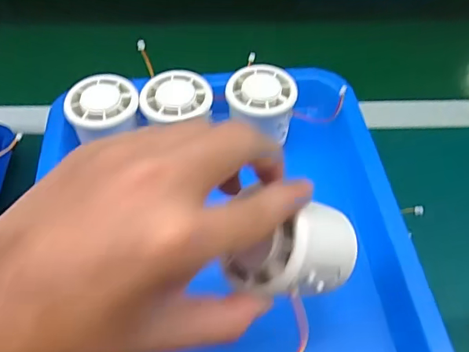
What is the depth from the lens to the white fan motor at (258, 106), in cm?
38.1
